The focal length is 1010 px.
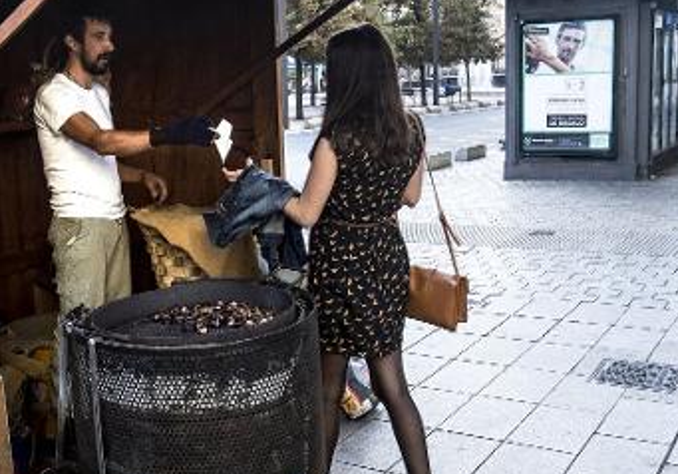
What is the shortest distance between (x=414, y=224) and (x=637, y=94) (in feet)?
15.5

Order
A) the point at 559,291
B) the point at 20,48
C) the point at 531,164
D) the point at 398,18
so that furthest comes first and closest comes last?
the point at 398,18, the point at 531,164, the point at 559,291, the point at 20,48

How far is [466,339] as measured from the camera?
270 inches

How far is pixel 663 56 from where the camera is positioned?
15.8 metres

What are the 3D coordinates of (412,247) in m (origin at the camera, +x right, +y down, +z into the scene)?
(0.74, 0.11, 10.42)

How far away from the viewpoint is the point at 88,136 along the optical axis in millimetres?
3928

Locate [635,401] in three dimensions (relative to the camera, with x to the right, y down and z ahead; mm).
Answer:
(1579, 883, 5575)

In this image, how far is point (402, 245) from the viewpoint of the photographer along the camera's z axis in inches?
162

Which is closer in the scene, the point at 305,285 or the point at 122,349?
the point at 122,349

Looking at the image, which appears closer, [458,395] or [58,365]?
[58,365]

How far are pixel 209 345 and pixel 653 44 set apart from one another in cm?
1321

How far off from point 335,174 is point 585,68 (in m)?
12.0

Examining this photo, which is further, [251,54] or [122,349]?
[251,54]

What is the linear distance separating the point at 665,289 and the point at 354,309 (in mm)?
4975

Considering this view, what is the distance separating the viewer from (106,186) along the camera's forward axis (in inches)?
167

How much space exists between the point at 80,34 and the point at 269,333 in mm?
1816

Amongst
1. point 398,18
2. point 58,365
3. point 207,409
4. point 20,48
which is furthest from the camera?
point 398,18

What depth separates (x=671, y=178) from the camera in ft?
50.7

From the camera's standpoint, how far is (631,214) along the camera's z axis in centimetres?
1210

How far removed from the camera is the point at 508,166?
52.0ft

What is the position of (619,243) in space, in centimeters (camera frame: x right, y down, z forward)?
(274, 7, 1024)

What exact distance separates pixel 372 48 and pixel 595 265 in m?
5.92

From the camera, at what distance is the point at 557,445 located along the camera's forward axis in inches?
195
